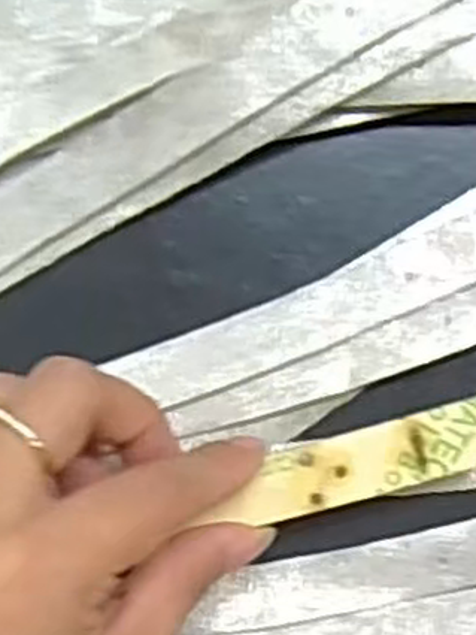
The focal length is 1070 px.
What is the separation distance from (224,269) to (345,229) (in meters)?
0.035

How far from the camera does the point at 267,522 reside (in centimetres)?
27.6

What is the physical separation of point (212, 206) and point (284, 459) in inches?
2.94

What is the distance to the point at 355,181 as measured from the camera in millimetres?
302

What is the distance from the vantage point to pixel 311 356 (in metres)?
0.294

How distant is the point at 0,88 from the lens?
0.299 metres

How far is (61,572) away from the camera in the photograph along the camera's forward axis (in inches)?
8.48

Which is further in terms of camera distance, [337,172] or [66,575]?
[337,172]

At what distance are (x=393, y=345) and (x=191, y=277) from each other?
0.060 m

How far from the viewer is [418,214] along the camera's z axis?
0.299m

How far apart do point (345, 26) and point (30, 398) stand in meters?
0.126

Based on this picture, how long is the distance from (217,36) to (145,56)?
0.019 m

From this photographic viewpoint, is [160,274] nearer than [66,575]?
No

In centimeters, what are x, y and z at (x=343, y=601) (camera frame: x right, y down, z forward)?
(3.0, 8.1, 29.6)

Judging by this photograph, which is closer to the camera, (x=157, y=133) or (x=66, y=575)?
(x=66, y=575)

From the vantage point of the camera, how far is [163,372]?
299 millimetres

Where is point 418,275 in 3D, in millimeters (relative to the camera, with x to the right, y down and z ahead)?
(49, -11, 292)

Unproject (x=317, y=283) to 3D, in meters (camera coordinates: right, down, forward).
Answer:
(0.022, -0.009, 0.298)

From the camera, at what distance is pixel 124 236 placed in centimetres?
30.5

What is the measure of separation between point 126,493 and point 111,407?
0.089 ft

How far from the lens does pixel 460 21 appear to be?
0.927 feet
